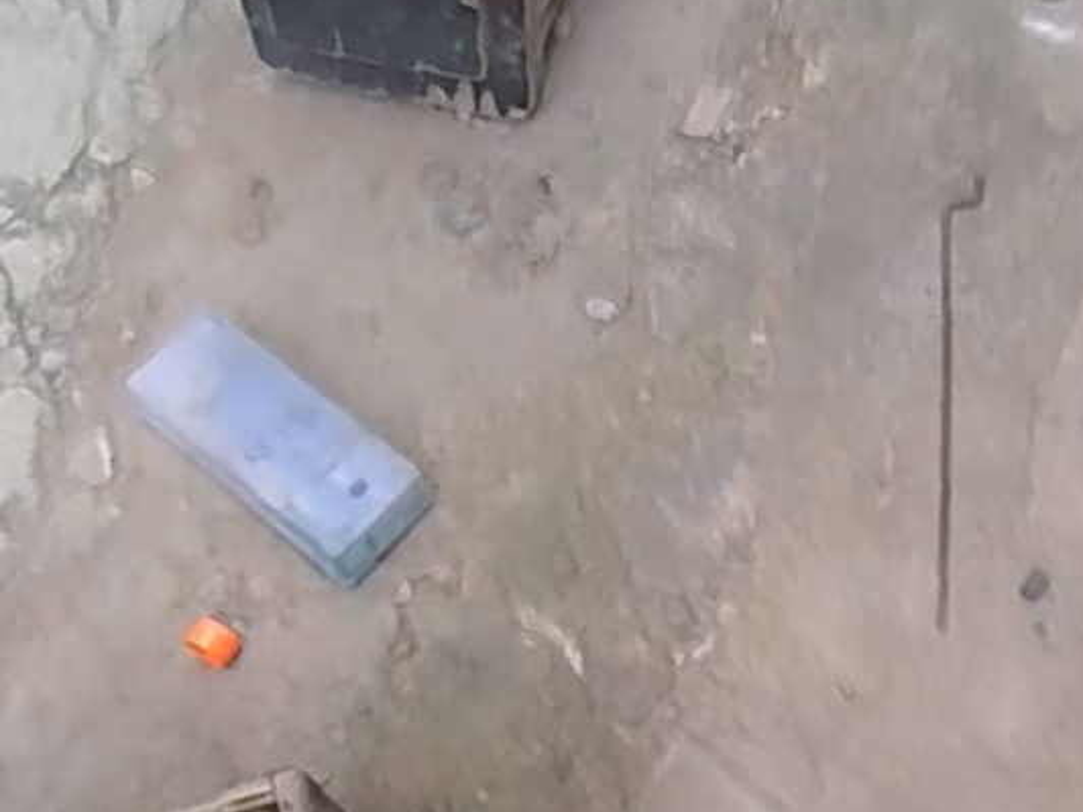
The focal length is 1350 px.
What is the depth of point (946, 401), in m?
0.797
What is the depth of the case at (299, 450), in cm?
85.0
